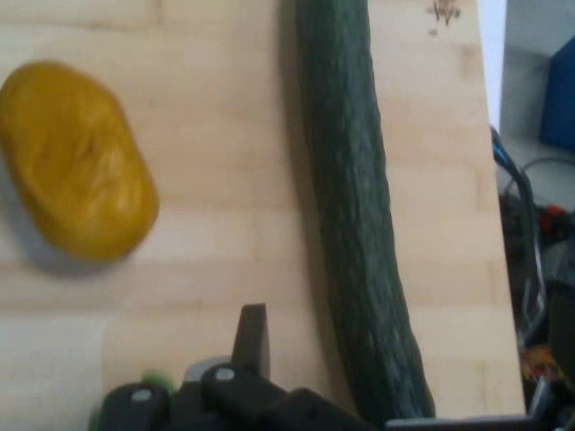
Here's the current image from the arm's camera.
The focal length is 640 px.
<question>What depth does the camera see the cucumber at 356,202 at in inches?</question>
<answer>10.9</answer>
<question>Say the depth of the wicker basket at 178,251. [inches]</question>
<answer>no wicker basket visible</answer>
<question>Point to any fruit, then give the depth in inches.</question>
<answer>75,160, 9.8 inches</answer>
